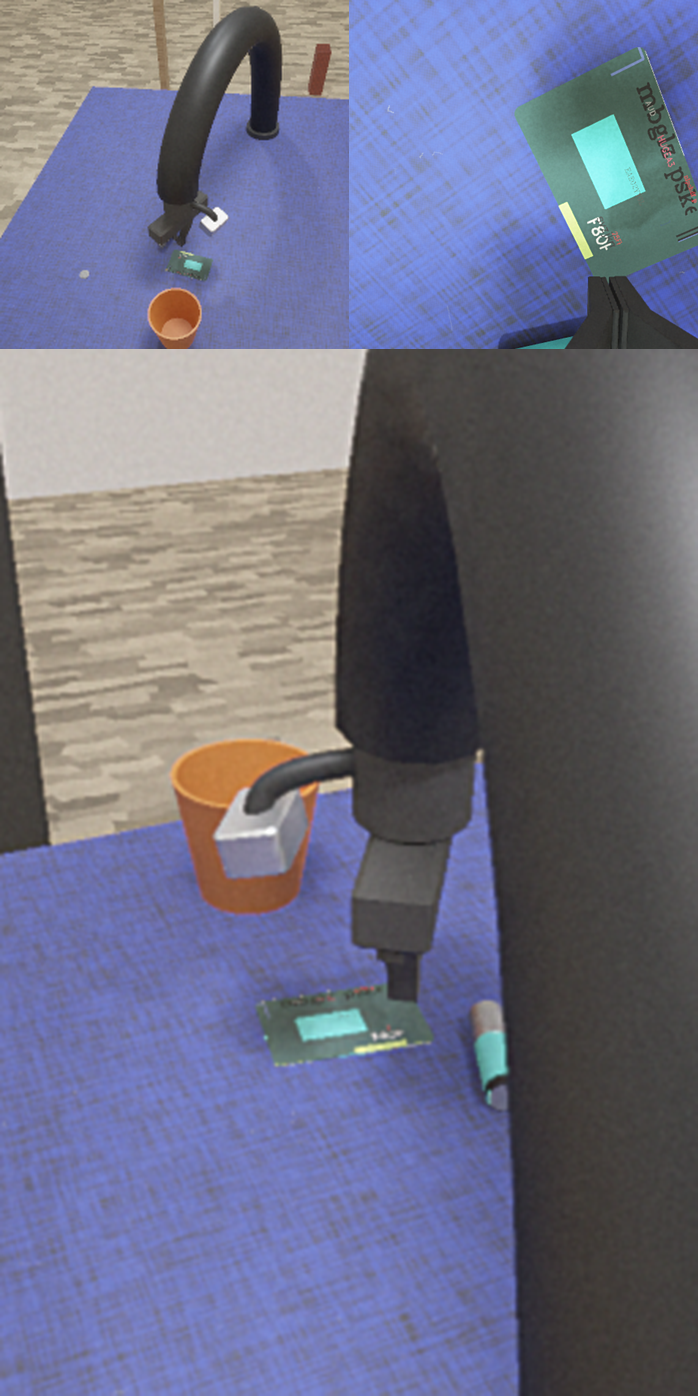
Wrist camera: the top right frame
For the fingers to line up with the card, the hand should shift 9 mm to the right.
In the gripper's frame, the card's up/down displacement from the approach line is 38 mm up.
